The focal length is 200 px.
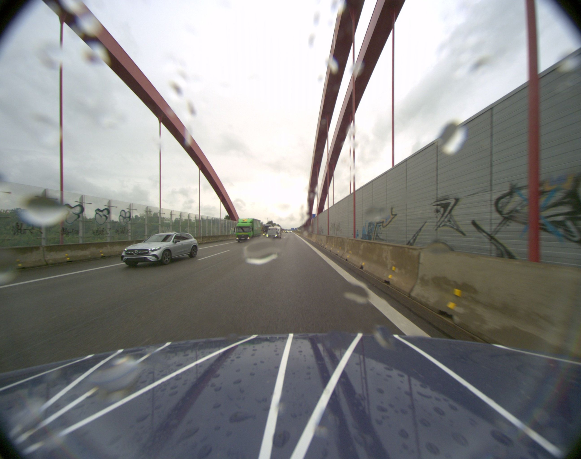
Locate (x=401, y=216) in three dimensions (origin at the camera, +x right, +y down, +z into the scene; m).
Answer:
(5.18, -0.70, 9.58)

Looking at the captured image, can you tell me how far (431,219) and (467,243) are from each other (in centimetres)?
177

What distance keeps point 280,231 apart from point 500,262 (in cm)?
3534

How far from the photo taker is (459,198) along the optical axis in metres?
6.31

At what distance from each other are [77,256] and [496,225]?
62.4 ft

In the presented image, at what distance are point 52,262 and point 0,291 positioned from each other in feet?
17.6

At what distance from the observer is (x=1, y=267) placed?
8832 mm

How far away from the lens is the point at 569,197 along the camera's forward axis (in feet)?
12.2

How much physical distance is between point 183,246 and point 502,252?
43.8 feet

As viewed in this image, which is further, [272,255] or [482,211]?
[272,255]

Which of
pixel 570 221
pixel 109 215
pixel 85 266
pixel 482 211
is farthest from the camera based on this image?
pixel 109 215

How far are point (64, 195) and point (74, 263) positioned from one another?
5.32 metres

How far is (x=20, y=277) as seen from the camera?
8.46 meters

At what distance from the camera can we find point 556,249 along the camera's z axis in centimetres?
354

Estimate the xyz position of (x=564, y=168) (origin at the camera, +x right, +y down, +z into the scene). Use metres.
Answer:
(4.98, -1.15, 3.72)

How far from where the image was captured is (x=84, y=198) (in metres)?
13.4

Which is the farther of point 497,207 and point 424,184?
point 424,184

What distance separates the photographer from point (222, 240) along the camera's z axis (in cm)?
3591

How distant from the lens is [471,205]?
19.2ft

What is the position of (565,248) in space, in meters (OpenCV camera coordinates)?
(4.65, 0.29, 3.46)

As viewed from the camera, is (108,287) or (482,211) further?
(108,287)

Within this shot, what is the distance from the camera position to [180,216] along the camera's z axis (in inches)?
990

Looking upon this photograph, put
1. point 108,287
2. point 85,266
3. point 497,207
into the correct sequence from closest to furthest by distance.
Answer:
point 497,207, point 108,287, point 85,266
